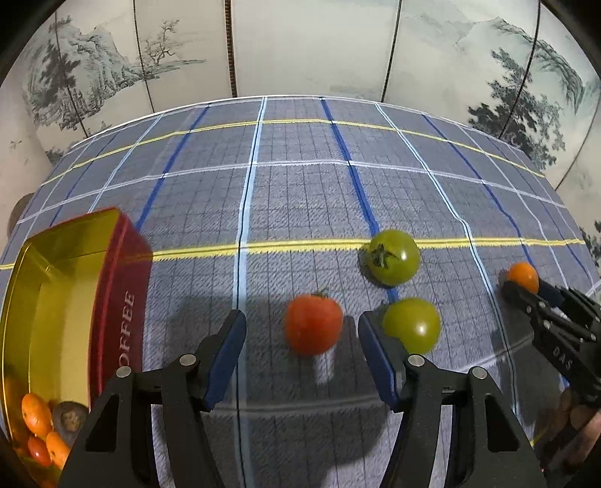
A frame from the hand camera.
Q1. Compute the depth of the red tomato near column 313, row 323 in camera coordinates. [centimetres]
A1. ~11.1 cm

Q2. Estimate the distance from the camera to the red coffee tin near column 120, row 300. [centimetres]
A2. ~10.6 cm

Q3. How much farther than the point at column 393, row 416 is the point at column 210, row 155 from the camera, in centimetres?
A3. ~13.2 cm

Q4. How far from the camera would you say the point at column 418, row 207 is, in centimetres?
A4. ~20.0 cm

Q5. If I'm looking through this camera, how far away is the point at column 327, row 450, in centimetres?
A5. ~9.4 cm

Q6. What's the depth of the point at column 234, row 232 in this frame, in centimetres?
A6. ~17.4 cm

